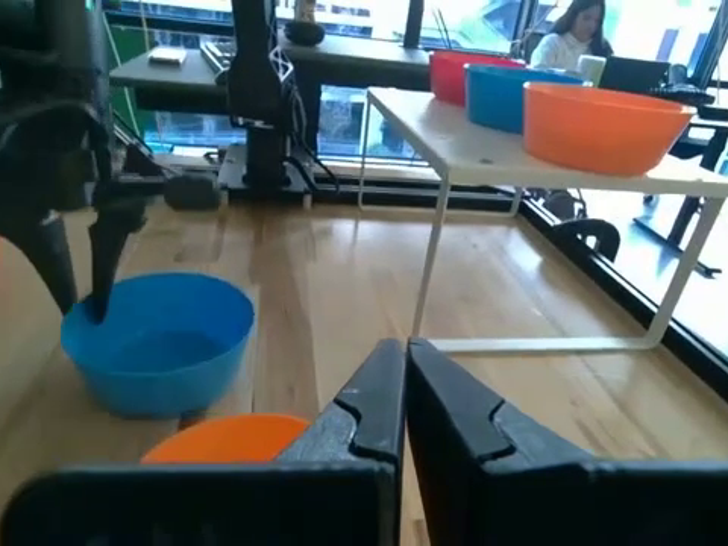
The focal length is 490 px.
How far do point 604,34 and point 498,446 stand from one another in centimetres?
339.3

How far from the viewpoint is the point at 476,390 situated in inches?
3.16

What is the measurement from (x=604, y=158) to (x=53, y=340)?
0.416m

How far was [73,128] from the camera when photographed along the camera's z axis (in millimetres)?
282

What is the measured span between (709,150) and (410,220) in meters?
2.782

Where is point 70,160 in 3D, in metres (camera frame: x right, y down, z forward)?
(-0.165, -0.063, 0.278)

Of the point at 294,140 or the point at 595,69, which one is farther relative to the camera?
the point at 595,69

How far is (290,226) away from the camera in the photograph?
0.588 m

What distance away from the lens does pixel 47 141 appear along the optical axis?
0.886ft

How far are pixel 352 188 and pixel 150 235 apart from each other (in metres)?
0.268

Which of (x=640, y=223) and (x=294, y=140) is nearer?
(x=294, y=140)

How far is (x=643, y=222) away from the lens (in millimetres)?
3210

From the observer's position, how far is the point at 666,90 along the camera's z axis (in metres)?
2.682

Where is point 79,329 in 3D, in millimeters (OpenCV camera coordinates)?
(-184, 37, 321)

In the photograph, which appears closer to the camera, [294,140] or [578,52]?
[294,140]

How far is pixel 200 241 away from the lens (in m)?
0.531

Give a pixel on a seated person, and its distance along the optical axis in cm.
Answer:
(580, 31), 283.1 cm

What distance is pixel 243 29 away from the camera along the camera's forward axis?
1.802 feet
